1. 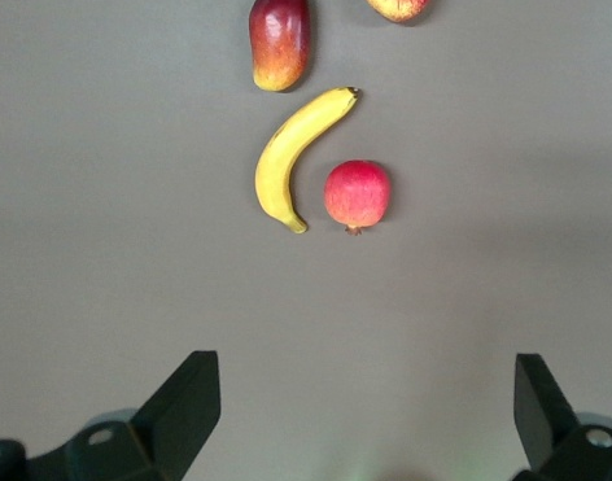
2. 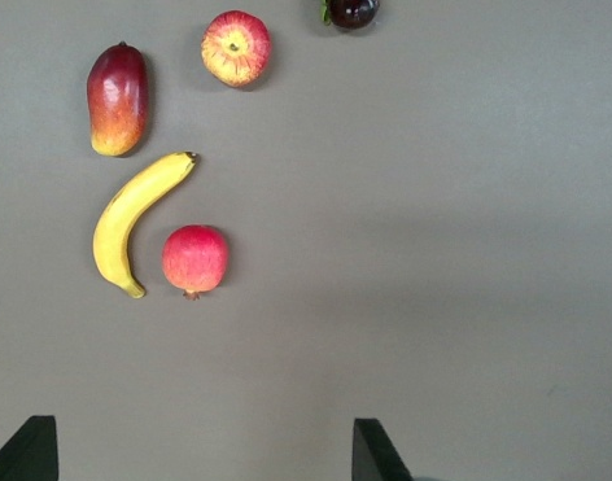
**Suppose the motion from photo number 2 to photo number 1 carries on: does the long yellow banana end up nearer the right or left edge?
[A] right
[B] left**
[A] right

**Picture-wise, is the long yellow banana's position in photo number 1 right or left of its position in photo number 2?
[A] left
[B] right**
[B] right

